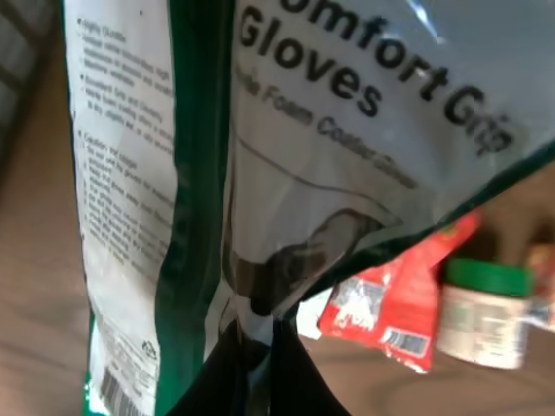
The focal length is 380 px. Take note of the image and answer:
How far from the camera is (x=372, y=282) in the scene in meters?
0.323

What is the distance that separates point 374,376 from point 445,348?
0.073m

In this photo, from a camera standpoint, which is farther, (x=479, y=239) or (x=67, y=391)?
(x=479, y=239)

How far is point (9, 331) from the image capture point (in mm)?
304

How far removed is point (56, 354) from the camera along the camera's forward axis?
12.20 inches

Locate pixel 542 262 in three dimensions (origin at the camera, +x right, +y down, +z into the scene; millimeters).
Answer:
(245, 51, 359)

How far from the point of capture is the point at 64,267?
311 mm

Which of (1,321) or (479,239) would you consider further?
(479,239)

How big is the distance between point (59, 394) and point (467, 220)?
1.280 feet

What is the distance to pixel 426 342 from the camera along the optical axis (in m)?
0.332

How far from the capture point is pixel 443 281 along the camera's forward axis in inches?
13.30

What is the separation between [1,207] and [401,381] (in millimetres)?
392

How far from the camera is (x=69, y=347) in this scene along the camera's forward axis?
12.28 inches

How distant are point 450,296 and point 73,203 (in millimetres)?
331

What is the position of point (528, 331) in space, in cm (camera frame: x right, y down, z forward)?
(24.8, 12.2, 38.3)

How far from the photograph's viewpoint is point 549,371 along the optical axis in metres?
0.386

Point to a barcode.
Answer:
(119,396)

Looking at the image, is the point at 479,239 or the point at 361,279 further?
the point at 479,239
